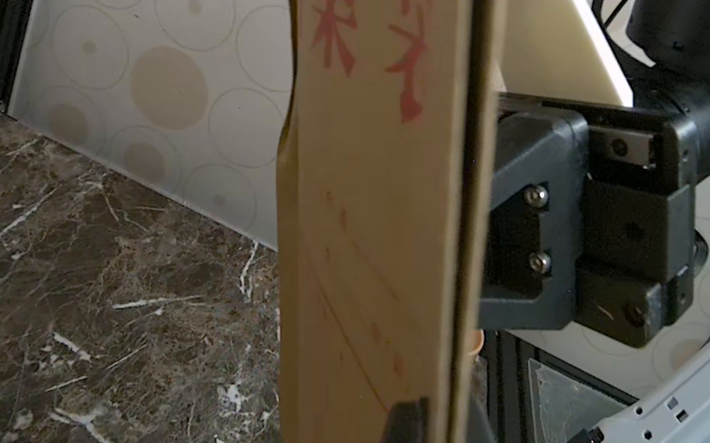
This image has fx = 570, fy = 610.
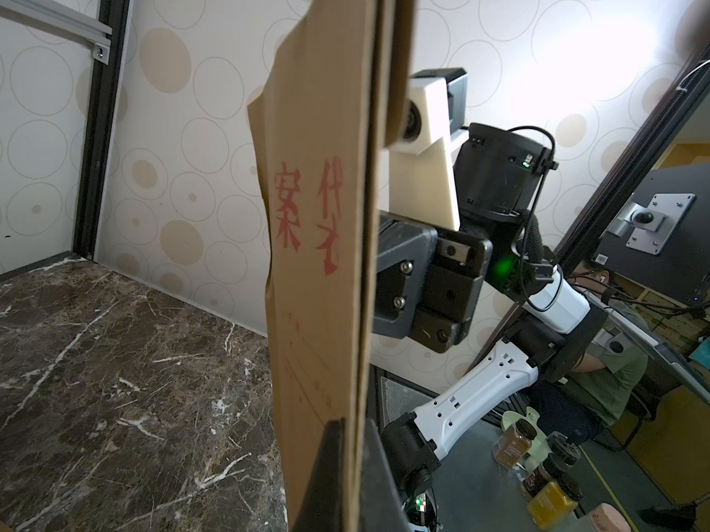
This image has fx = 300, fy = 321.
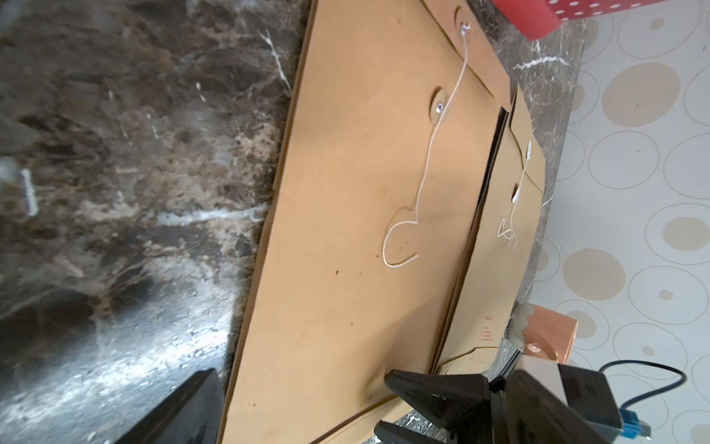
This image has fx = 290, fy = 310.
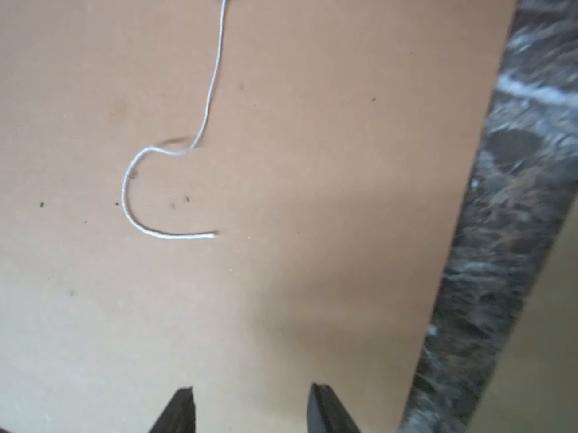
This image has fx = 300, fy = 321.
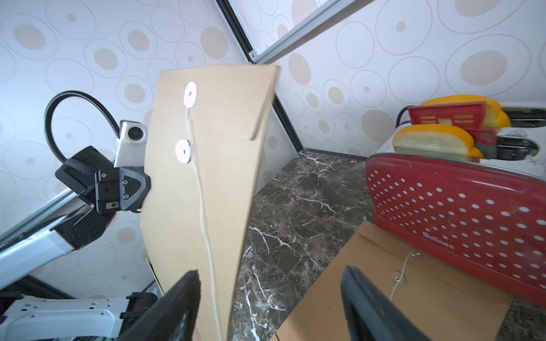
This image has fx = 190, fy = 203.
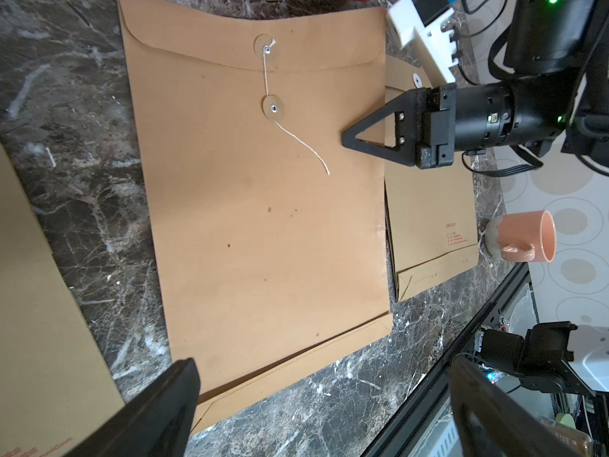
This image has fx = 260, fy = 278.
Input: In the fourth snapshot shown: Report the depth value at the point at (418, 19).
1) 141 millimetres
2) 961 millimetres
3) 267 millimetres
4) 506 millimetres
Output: 1) 141 millimetres
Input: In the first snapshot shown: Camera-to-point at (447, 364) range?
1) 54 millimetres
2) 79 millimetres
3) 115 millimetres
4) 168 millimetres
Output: 2) 79 millimetres
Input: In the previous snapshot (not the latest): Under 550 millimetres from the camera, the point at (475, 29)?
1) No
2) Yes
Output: 2) Yes
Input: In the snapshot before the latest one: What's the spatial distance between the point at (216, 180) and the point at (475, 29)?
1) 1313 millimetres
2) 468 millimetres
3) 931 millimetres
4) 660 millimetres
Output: 2) 468 millimetres
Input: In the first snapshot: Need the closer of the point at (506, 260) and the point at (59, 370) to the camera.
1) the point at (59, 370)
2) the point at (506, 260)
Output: 2) the point at (506, 260)
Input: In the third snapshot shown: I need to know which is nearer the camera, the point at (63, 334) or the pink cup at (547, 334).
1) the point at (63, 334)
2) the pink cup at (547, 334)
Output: 1) the point at (63, 334)
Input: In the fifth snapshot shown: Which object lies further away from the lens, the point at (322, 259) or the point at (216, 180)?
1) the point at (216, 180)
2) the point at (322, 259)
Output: 2) the point at (322, 259)
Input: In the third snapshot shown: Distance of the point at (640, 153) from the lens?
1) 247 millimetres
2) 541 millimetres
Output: 2) 541 millimetres
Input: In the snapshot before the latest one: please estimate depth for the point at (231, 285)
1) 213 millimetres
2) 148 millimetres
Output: 2) 148 millimetres
